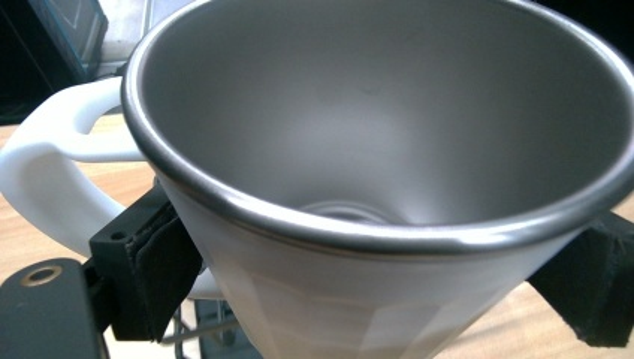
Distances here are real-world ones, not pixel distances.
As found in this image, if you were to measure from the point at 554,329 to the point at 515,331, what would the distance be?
0.030 metres

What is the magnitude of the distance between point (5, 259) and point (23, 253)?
0.037 ft

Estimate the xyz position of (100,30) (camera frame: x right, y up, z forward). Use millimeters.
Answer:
(-1068, 737, 1589)

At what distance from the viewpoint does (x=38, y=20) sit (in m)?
0.983

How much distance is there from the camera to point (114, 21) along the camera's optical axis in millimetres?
1739

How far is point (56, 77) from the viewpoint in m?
1.103

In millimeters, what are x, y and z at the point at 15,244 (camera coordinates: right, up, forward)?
(-240, -52, 257)

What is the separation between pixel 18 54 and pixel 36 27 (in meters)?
0.099

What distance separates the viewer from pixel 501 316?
244 millimetres

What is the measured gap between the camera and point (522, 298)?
0.254m

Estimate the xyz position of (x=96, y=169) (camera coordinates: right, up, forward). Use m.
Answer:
(-0.217, 0.010, 0.316)

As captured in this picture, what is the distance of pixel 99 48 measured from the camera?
1542 mm

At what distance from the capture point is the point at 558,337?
238 mm

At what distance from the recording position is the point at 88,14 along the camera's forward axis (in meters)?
1.474

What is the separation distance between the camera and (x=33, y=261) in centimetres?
24.9
